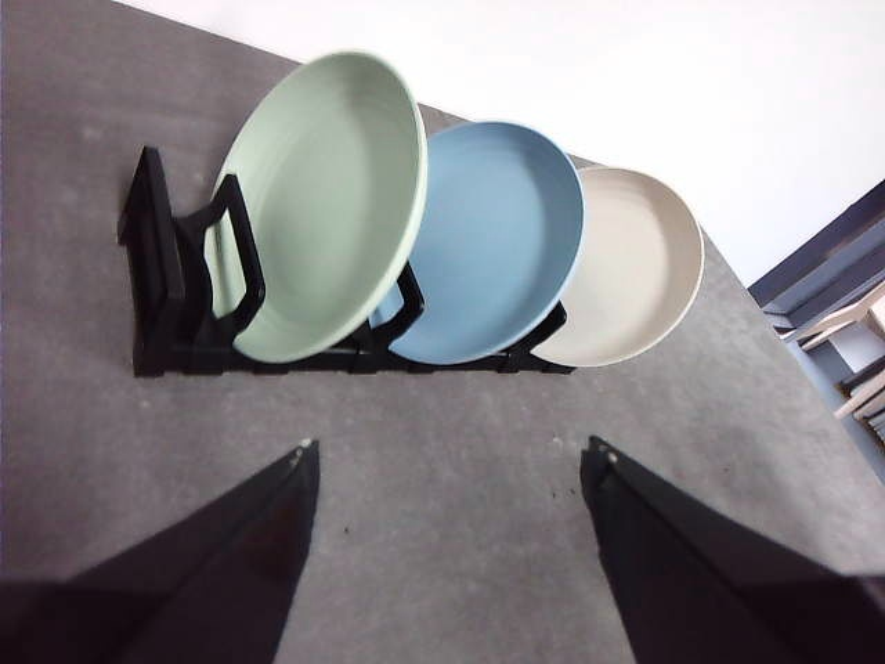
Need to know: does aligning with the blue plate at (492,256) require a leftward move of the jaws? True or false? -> false
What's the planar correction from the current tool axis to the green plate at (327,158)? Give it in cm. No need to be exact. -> Move 9 centimeters to the left and 3 centimeters up.
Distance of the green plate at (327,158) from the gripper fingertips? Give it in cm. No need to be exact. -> About 34 centimeters straight-line.
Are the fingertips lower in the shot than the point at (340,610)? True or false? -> False.
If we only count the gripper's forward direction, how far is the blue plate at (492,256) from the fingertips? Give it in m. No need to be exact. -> Estimated 0.36 meters.
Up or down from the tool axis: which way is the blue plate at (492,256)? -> For pointing at the blue plate at (492,256), the required vertical shift in the tool frame is down.
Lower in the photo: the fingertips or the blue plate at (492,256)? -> In the photo, the fingertips appear lower than the blue plate at (492,256).
